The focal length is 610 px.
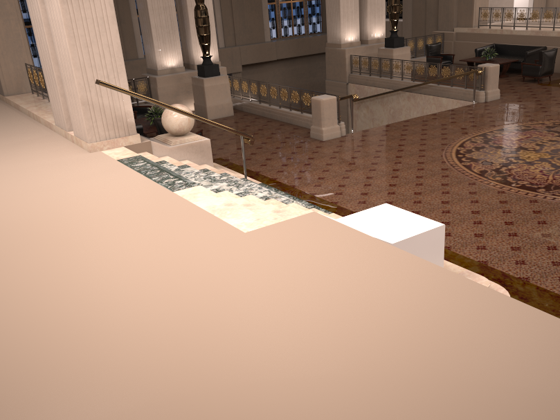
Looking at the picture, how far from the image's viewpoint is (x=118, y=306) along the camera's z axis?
4.33m

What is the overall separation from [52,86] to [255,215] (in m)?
5.18

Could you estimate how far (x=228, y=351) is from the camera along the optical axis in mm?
3675

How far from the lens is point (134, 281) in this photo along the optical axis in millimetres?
4693

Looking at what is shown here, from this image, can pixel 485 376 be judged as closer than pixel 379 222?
Yes

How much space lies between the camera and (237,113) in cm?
1544

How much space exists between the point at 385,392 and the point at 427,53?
1741 cm

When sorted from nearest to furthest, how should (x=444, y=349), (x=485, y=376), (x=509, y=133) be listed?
1. (x=485, y=376)
2. (x=444, y=349)
3. (x=509, y=133)

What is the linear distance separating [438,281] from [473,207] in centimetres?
424

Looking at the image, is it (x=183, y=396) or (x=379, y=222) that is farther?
(x=379, y=222)

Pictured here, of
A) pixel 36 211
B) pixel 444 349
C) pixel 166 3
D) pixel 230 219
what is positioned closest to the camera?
pixel 444 349

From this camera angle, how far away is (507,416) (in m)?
2.91

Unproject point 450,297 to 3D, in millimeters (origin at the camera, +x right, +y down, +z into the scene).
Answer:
(1163, 592, 4077)

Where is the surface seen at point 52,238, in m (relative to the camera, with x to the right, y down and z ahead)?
(-2.09, 0.27, 5.68)

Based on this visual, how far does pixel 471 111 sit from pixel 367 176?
5.06m

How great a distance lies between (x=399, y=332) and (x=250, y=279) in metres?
1.30

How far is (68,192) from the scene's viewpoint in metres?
6.99

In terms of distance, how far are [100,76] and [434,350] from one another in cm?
651

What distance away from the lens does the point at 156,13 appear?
15207mm

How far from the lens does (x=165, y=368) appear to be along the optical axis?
3.56 metres

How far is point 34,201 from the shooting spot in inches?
266

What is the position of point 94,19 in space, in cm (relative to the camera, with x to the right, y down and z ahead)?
(-240, -247, 825)

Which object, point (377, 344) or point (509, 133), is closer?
point (377, 344)
